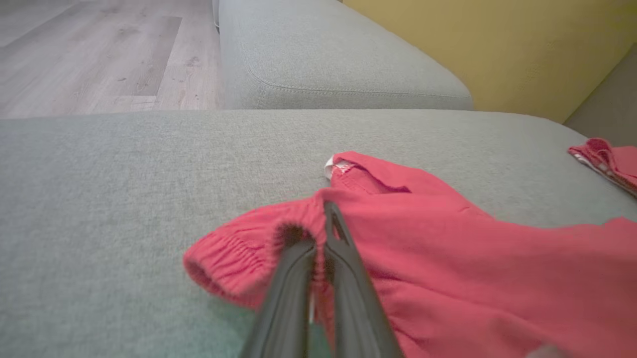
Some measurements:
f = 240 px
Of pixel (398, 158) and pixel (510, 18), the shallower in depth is pixel (398, 158).
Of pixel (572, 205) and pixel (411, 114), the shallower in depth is pixel (572, 205).
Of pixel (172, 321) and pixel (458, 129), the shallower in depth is pixel (172, 321).
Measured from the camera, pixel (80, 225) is 0.132 m away.
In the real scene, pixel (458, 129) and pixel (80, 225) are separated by 0.374 m, point to point.
